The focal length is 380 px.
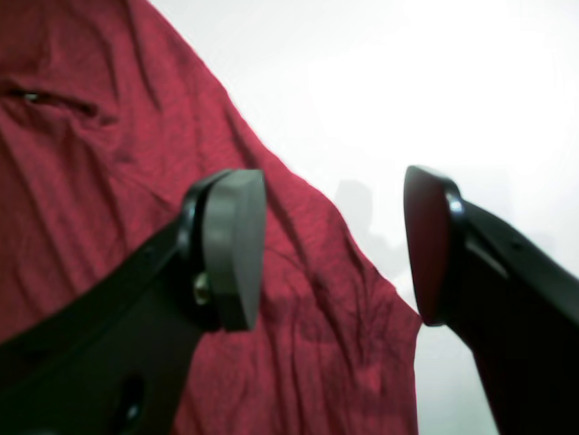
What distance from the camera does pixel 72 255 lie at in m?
0.249

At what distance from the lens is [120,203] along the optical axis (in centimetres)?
24.9

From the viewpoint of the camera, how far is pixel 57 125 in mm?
281

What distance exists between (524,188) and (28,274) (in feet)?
1.015

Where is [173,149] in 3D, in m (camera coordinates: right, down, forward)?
(-0.077, -0.046, 0.266)

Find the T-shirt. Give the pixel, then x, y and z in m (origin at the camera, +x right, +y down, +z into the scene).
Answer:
[25, 203], at (-0.174, -0.010, 0.271)

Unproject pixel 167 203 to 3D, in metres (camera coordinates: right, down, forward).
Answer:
(-0.076, -0.009, 0.251)

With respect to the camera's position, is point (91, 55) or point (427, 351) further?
point (91, 55)

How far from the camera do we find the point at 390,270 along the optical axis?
21.3 centimetres

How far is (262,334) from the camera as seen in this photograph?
0.710ft

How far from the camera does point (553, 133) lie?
0.219 meters

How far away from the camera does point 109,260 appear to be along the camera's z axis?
9.77 inches

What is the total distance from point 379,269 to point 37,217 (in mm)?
222

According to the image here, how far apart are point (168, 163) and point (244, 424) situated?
0.166 m

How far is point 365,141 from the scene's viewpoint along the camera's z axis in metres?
0.241

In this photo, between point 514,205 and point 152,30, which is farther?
point 152,30

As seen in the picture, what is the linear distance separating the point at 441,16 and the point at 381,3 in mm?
45
